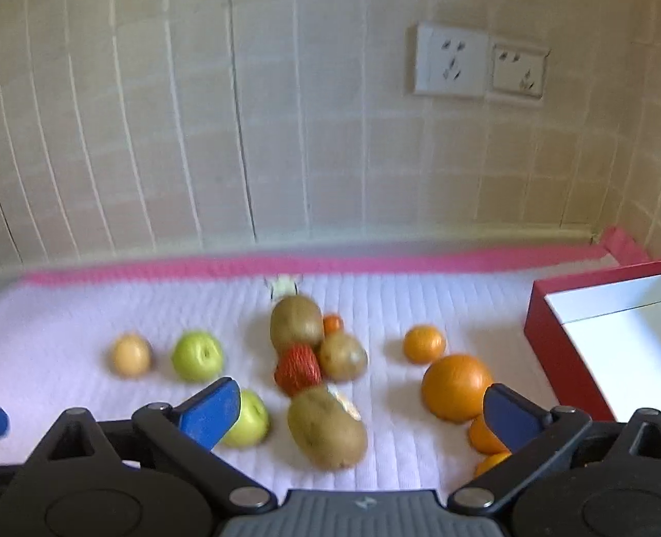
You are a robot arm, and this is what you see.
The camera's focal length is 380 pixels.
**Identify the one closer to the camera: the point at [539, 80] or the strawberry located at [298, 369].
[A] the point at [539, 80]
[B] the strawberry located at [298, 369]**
[B] the strawberry located at [298, 369]

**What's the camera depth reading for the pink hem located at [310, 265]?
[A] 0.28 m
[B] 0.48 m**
[B] 0.48 m

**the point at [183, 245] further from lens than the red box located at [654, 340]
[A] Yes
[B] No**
[A] Yes

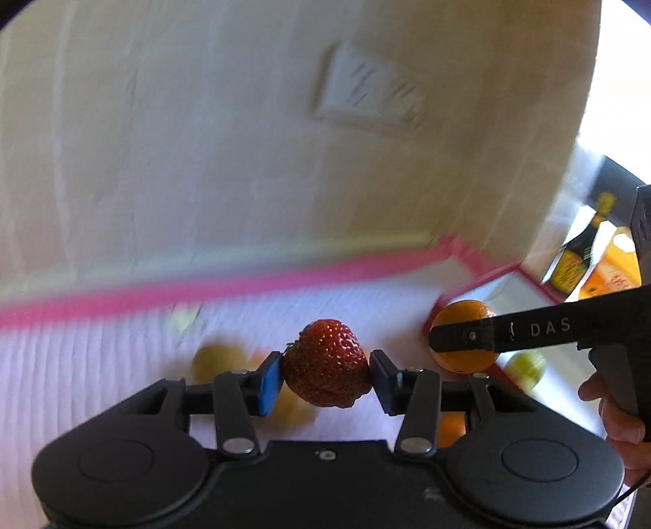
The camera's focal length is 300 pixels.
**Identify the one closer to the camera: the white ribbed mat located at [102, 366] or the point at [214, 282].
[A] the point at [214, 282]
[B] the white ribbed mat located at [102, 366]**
[B] the white ribbed mat located at [102, 366]

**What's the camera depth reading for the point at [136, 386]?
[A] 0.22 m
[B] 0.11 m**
[A] 0.22 m

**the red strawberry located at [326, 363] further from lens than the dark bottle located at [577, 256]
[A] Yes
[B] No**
[B] No

